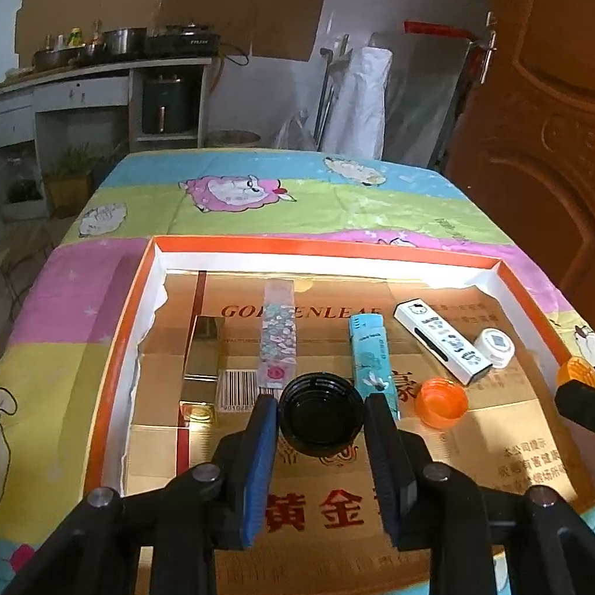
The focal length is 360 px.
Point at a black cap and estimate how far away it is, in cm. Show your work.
Location: (323, 416)
Opposite edges: (321, 371), (321, 458)
Span in pixels = 458 - 371 = 87 px
Physical span ≈ 3.2 cm
Distance = focal length * physical span / span in pixels = 360 * 3.2 / 87 = 13.2 cm
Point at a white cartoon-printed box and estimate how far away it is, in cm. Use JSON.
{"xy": [443, 339], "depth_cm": 22.9}
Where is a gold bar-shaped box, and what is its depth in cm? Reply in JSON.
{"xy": [201, 365], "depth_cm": 17.4}
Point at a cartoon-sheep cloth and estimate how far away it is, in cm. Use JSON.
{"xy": [234, 195], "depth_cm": 37.7}
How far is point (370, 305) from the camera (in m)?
0.266
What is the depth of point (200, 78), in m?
1.241
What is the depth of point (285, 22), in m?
1.435
